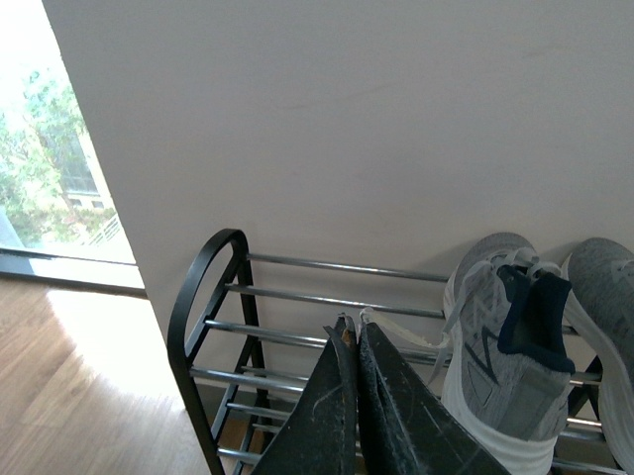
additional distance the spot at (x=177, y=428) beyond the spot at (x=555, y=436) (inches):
26.4
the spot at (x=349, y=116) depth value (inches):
16.0
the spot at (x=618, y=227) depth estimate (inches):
17.0
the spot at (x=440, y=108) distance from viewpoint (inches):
15.3
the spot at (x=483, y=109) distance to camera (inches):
15.1
